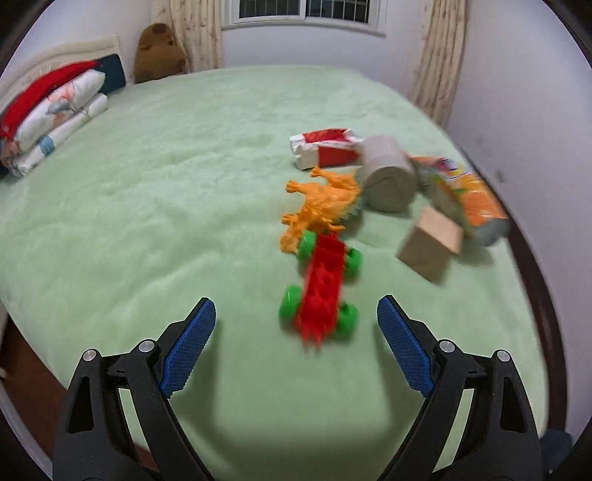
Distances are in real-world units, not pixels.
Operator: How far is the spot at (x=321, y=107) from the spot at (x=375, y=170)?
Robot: 34.0cm
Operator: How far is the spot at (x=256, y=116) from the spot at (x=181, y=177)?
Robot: 21.9cm
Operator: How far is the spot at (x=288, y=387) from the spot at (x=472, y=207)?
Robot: 17.9cm
